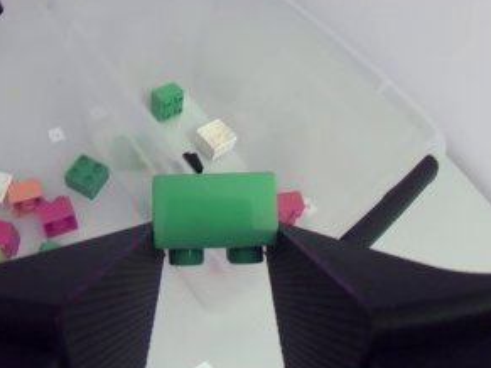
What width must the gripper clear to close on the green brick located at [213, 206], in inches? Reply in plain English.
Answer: The green brick located at [213, 206] is roughly 0.8 in across.
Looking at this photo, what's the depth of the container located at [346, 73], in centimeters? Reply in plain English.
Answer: The container located at [346, 73] sits 29.4 cm from the camera.
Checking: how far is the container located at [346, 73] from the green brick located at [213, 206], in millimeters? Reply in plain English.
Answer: Measured point to point, the container located at [346, 73] and the green brick located at [213, 206] are 232 mm apart.
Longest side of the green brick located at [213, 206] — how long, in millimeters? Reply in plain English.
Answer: Physically, the green brick located at [213, 206] is about 32 mm in length.
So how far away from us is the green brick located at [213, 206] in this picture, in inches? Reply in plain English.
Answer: From the viewpoint of this photo, the green brick located at [213, 206] is 3.8 in away.
